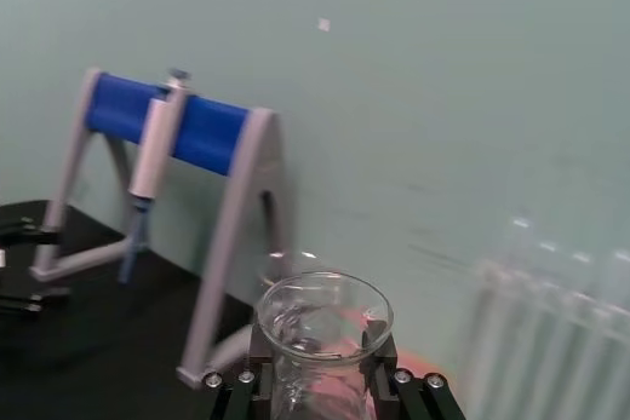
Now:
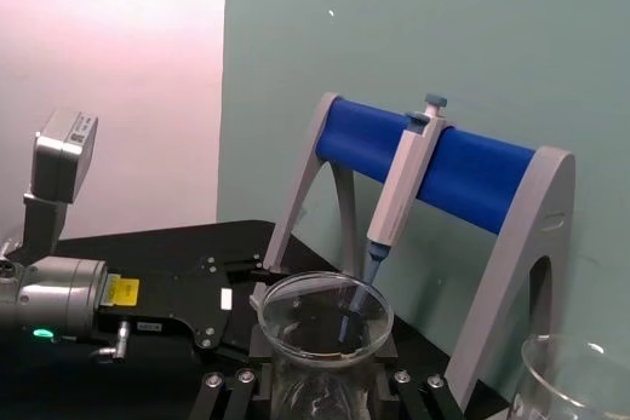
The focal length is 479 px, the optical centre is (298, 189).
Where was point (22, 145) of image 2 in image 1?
out of view
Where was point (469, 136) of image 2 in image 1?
[209, 102]
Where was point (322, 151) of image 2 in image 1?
[92, 123]
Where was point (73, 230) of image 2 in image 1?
out of view
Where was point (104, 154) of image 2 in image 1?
out of view
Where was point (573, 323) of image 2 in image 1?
[301, 243]
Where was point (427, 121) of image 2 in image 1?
[171, 91]
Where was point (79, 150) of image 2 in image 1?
out of view
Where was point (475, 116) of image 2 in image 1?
[222, 87]
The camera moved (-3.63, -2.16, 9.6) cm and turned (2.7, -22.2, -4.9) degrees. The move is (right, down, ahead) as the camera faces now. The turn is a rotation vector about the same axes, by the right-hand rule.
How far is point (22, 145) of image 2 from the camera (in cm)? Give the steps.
In image 1: out of view, so can't triangulate
Depth by eye ≈ 91.3 cm
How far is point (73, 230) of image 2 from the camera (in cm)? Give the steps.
In image 1: out of view, so can't triangulate
Depth by eye ≈ 101.0 cm
